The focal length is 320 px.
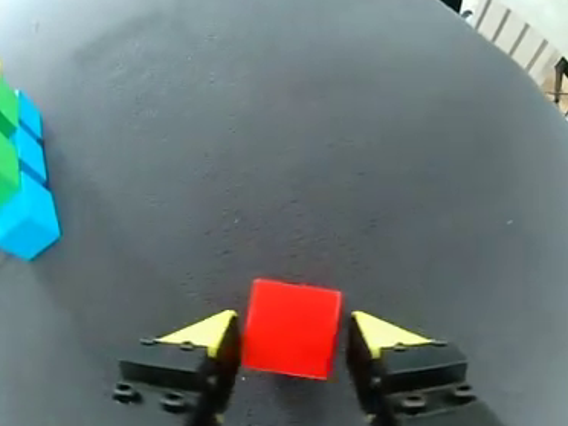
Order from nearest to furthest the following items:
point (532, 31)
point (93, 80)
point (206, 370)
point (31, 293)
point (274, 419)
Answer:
point (206, 370) → point (274, 419) → point (31, 293) → point (93, 80) → point (532, 31)

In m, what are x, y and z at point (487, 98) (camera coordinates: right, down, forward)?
(0.134, -0.074, 0.171)

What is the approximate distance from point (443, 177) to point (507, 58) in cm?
14.4

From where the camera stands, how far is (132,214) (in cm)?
15.0

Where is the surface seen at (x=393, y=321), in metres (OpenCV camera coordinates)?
(0.046, 0.047, 0.127)

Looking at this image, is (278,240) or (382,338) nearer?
(382,338)

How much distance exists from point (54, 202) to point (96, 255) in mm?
50

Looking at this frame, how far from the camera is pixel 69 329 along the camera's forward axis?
0.128 meters

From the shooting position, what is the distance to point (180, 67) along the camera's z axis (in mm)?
186

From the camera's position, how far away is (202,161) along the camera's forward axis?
159 mm

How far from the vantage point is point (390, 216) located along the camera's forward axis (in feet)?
0.474

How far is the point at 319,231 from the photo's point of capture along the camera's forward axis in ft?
0.471

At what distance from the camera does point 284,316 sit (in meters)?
0.103

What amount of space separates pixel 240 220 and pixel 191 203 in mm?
26

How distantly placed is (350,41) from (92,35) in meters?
0.218

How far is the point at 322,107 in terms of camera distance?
0.555ft

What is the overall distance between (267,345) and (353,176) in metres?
0.090

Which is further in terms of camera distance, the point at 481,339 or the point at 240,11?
the point at 240,11

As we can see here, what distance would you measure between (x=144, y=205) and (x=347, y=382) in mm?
125

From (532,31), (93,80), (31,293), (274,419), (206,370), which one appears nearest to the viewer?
(206,370)

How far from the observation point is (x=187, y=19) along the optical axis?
0.208m

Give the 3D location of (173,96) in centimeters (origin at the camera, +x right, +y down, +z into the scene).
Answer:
(-6.7, -6.9, 17.7)

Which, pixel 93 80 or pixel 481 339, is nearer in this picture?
pixel 481 339
